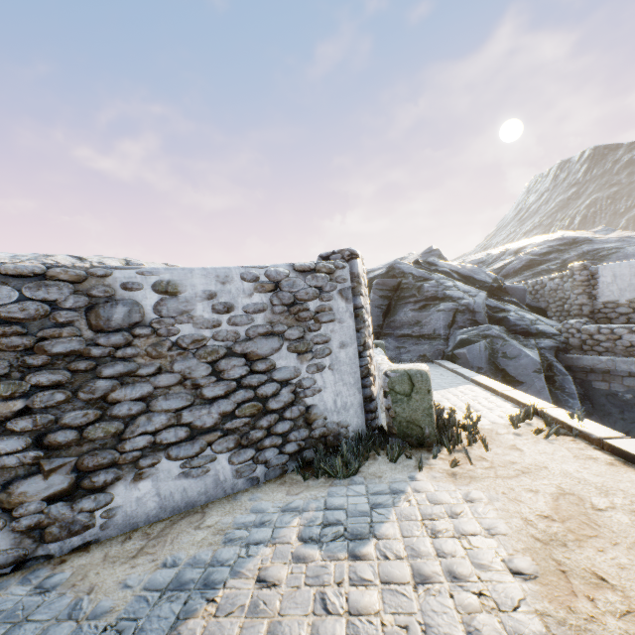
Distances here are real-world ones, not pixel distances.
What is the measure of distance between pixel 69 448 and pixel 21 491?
0.50 m

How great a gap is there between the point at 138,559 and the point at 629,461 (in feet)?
18.1

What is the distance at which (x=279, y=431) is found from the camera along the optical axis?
14.5 ft

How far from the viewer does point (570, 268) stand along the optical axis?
11.9 m

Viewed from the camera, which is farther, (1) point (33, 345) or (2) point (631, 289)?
(2) point (631, 289)

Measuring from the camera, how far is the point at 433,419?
4852 millimetres

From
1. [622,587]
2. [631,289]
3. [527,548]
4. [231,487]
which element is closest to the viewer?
[622,587]

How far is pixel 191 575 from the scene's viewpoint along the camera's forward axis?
107 inches

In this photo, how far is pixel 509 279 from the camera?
2023 cm

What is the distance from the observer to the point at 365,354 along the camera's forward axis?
5.15 m

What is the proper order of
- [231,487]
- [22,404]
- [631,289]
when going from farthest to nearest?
[631,289] > [231,487] > [22,404]

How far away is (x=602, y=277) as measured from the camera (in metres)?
11.0

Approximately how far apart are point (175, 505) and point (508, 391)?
6676mm

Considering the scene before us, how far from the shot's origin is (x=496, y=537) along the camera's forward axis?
281 cm

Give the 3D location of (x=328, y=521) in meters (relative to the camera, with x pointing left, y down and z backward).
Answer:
(-0.12, 2.11, -3.28)

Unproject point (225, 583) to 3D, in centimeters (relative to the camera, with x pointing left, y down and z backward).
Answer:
(75, 219, -261)

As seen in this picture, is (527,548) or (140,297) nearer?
(527,548)

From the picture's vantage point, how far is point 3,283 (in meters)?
3.12

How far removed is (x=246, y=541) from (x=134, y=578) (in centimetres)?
97

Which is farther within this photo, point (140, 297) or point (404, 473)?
point (404, 473)

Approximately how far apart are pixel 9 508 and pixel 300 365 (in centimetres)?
332

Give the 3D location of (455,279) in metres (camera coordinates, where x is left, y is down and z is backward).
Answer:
(-6.40, -1.77, -14.67)

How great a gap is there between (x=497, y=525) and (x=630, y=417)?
1021cm
